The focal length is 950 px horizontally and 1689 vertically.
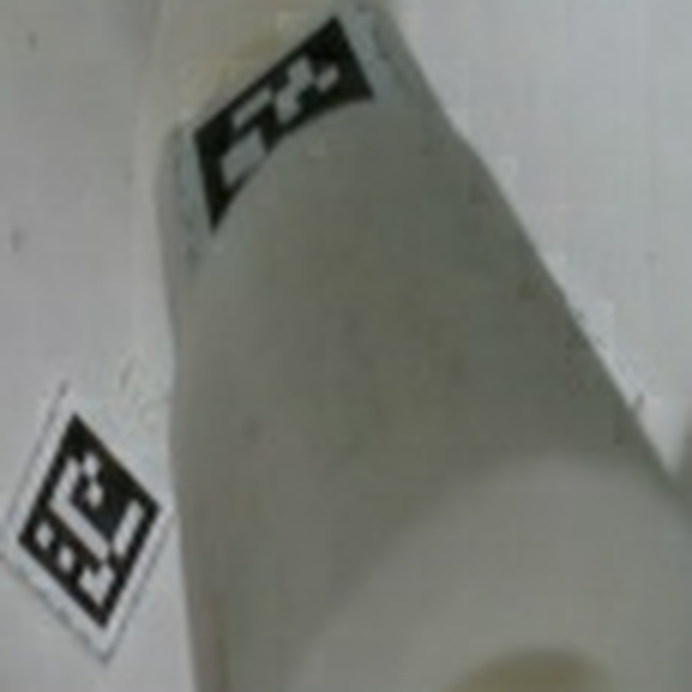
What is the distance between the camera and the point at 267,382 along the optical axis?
0.267 ft

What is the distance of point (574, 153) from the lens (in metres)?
0.171

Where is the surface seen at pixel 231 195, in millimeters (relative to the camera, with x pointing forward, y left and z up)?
(101, 12, 9)

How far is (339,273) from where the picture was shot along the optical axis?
83 millimetres

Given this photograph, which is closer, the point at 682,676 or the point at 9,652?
the point at 682,676

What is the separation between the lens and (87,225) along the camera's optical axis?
0.540 ft

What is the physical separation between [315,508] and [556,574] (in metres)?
0.017

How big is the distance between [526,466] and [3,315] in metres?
0.125

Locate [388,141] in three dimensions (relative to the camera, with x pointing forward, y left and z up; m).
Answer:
(0.094, -0.004, 0.011)

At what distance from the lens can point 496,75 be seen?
0.545 ft

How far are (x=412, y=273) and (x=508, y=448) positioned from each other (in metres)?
0.016

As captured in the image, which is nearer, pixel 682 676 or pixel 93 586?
pixel 682 676

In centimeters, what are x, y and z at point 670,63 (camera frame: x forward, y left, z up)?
(16.9, -5.6, 2.8)

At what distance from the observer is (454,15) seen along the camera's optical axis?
0.163 m

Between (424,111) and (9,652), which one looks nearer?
(424,111)

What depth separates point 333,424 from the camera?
74mm

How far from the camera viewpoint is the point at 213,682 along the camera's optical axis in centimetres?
7.8

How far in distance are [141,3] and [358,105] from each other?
0.224ft

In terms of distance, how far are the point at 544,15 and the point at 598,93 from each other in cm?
1.3

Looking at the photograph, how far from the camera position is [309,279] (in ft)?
0.277

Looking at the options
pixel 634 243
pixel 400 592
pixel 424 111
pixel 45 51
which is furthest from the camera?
pixel 634 243

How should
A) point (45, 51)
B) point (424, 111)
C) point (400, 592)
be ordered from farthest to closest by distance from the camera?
point (45, 51)
point (424, 111)
point (400, 592)
